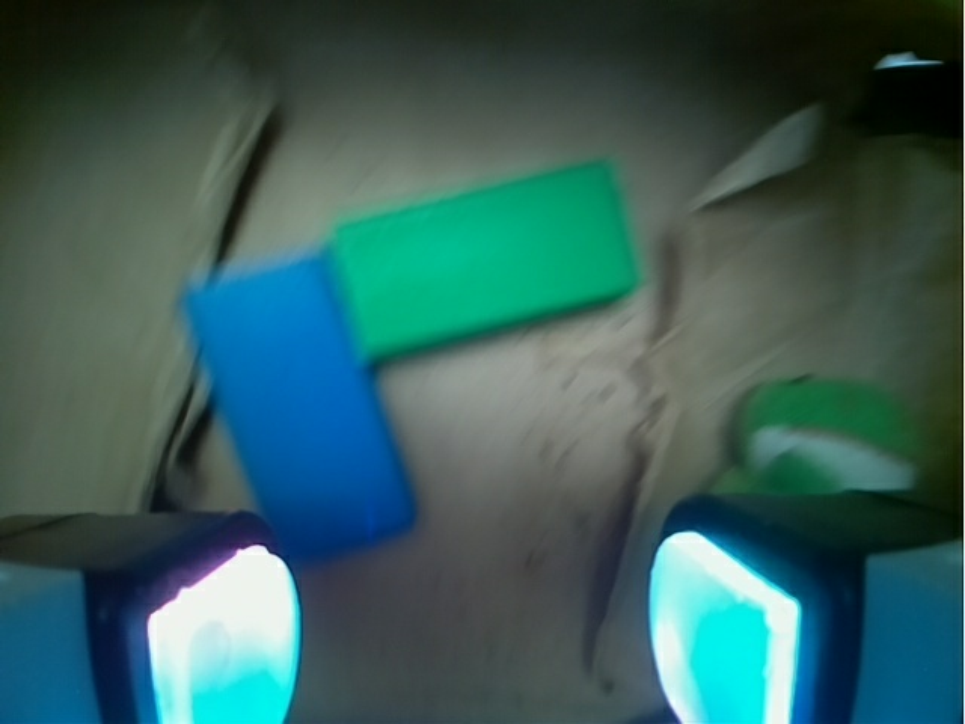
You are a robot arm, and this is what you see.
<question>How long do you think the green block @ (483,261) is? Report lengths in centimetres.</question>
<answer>6.0 centimetres.</answer>
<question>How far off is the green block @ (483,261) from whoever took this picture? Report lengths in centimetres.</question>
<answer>9.8 centimetres.</answer>
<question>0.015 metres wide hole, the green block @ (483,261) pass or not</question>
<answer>No.</answer>
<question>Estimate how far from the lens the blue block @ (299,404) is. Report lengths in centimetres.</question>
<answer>9.5 centimetres.</answer>
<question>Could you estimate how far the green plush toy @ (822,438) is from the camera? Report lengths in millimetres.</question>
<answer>87 millimetres.</answer>
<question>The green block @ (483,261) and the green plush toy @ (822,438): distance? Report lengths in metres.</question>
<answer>0.071 metres.</answer>
